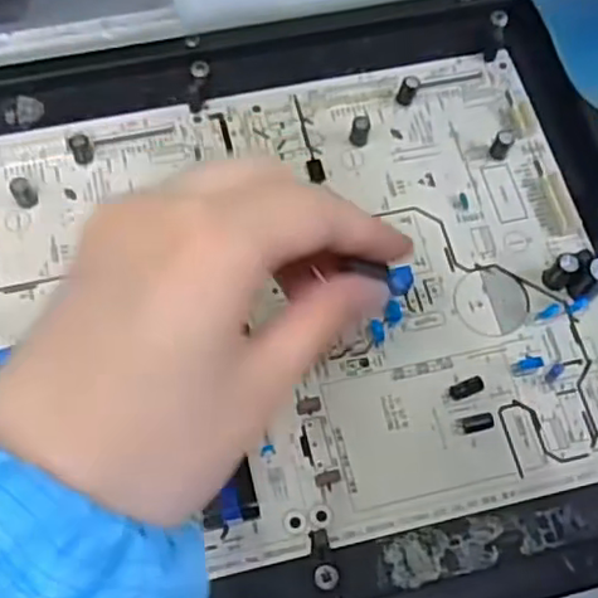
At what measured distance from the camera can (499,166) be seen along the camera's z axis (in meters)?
0.332

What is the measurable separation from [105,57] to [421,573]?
0.832ft

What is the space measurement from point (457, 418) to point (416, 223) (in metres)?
0.085

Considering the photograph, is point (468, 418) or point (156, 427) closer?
point (156, 427)

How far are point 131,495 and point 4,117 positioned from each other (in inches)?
8.85

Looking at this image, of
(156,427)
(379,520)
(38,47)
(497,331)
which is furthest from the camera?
(38,47)

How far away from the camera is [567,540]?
0.890 feet

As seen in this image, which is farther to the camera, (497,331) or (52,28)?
(52,28)

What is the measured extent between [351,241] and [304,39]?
17.7cm

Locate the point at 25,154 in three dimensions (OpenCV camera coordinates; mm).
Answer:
(-115, -61, 315)

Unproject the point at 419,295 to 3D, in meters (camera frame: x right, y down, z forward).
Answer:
(0.049, -0.001, 0.306)

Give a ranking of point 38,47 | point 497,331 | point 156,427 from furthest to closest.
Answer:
1. point 38,47
2. point 497,331
3. point 156,427

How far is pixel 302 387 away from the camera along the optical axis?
0.946 ft

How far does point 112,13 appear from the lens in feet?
1.114

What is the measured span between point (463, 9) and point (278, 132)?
0.340ft

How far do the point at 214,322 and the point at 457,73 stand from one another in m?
0.235

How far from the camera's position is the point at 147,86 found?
0.329 m

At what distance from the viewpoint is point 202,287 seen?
16.0 cm

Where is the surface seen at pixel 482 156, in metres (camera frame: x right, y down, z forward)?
(0.080, -0.062, 0.333)

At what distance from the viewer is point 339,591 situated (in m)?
0.259

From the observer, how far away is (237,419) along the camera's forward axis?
17.6 cm

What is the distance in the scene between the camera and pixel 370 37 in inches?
13.84

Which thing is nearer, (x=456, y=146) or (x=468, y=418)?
(x=468, y=418)
